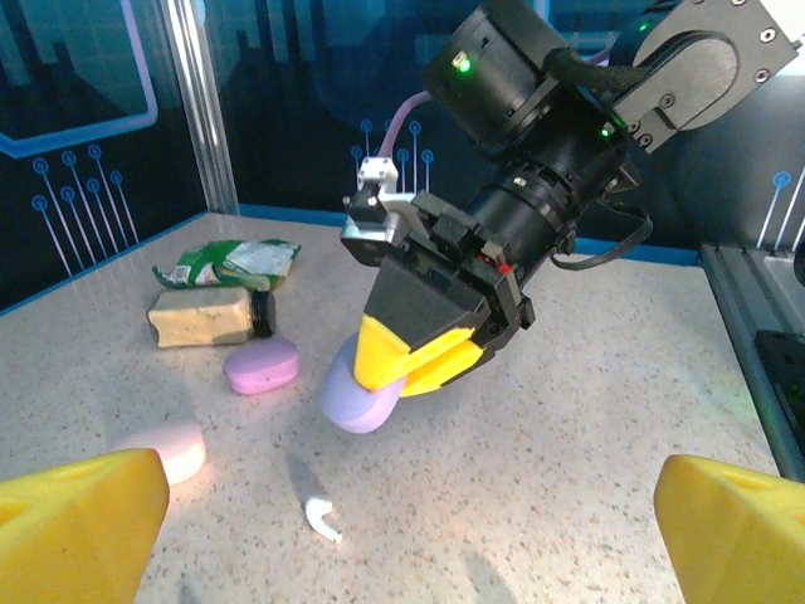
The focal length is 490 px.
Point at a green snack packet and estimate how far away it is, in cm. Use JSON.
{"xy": [227, 262], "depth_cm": 53.2}
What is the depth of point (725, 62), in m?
0.219
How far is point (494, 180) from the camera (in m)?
0.285
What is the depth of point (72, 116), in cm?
59.4
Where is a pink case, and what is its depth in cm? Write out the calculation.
Location: (170, 447)
Opposite edges: (154, 428), (173, 484)
Size in pixels = √((173 - 154)² + (484 - 428)²) = 59 px
True size ≈ 4.0 cm
Distance from the camera = focal length · true size / size in pixels = 490 · 4.0 / 59 = 33.2 cm
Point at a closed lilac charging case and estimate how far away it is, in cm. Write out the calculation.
Location: (359, 397)
Opposite edges: (330, 371), (389, 414)
Size in pixels = √((389 - 330)² + (414 - 371)²) = 73 px
True size ≈ 4.1 cm
Distance from the camera = focal length · true size / size in pixels = 490 · 4.1 / 73 = 27.5 cm
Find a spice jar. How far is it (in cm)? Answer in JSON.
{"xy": [201, 315], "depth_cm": 43.1}
